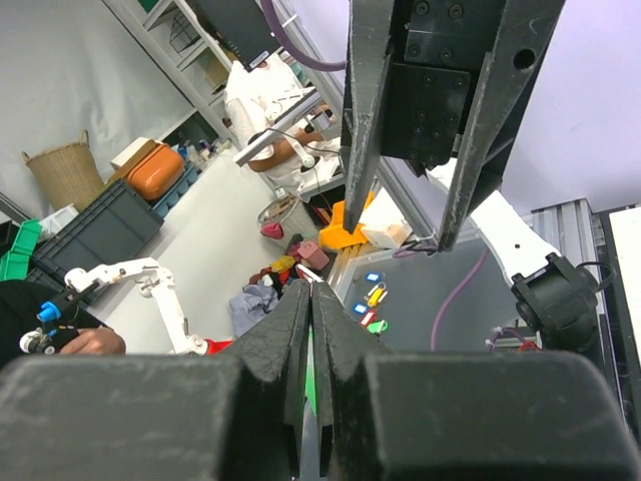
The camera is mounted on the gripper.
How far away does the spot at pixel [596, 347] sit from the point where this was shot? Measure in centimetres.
Estimated at 50.7 cm.

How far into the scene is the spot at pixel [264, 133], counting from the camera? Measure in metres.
I'd say 0.905 m.

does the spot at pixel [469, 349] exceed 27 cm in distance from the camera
Yep

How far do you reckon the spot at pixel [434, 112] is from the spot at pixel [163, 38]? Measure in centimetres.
294.4 cm

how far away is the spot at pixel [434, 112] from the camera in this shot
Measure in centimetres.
Estimated at 19.9 cm.

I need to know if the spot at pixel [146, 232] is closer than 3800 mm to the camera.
Yep

